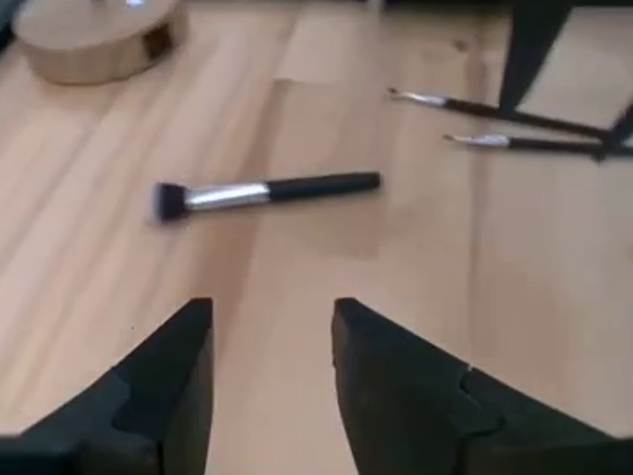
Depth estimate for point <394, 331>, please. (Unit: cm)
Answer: 9
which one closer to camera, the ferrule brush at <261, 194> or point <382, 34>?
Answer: ferrule brush at <261, 194>
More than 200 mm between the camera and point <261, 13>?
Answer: Yes.
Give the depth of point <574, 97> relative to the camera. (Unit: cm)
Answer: 39
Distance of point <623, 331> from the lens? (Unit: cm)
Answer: 29
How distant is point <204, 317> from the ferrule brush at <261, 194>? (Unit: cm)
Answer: 24
